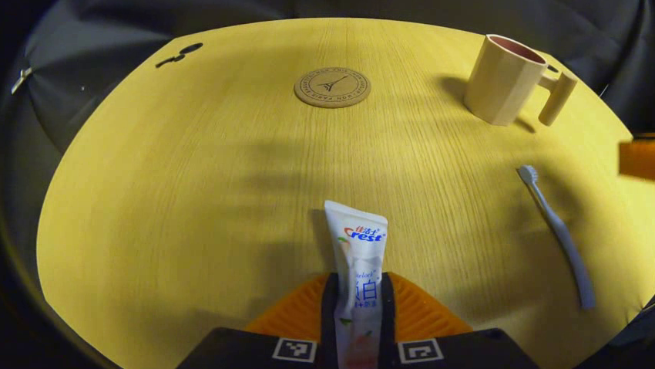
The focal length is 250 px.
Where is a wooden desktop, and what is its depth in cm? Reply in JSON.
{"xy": [193, 179], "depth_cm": 18.0}
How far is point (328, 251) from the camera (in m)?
0.156
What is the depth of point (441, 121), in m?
0.259
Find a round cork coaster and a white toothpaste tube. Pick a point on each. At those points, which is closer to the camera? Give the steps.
Round cork coaster: pixel (332, 87), depth ~ 27.6 cm
White toothpaste tube: pixel (357, 248), depth ~ 13.7 cm
Comparison: 13.7 < 27.6
Closer: white toothpaste tube
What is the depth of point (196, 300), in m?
0.117
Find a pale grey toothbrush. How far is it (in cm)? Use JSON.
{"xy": [560, 232], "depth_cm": 16.9}
